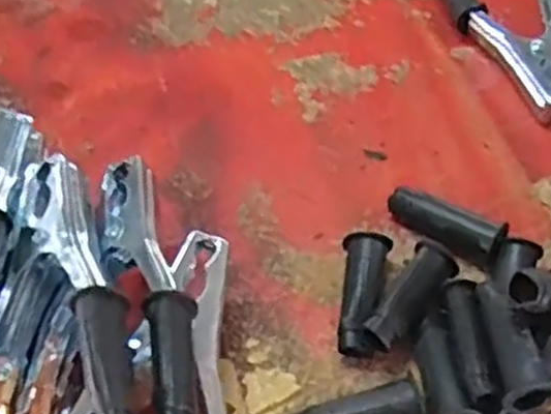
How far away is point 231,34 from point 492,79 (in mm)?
171

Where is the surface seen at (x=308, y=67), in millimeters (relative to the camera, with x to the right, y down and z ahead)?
(21, -87, 507)

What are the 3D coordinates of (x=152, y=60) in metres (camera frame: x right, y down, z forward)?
(-0.077, -0.093, 0.519)

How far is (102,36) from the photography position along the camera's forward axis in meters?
0.539

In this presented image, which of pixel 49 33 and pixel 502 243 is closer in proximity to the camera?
pixel 502 243

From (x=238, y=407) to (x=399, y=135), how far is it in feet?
0.607

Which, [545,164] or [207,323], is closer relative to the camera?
[207,323]

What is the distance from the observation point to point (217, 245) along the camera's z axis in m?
0.375

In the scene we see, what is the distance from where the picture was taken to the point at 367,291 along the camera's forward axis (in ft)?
1.281

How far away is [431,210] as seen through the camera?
41.7 centimetres

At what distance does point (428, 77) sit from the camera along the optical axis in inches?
19.46

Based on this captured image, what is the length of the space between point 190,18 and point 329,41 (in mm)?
94

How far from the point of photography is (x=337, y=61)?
508 mm

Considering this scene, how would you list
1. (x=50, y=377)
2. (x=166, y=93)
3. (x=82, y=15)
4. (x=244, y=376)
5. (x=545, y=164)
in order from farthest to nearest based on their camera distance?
1. (x=82, y=15)
2. (x=166, y=93)
3. (x=545, y=164)
4. (x=244, y=376)
5. (x=50, y=377)

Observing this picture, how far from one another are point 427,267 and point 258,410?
0.356ft

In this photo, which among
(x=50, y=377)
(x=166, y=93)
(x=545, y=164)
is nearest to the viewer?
(x=50, y=377)

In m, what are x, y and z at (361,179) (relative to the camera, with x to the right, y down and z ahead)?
(0.049, -0.016, 0.452)

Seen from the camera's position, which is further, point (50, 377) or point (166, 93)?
point (166, 93)

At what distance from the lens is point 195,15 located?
0.544 m

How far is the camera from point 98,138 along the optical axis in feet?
1.589

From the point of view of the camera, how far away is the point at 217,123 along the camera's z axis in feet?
1.585

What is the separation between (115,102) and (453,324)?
0.819 feet

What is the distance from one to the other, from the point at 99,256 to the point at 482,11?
288mm
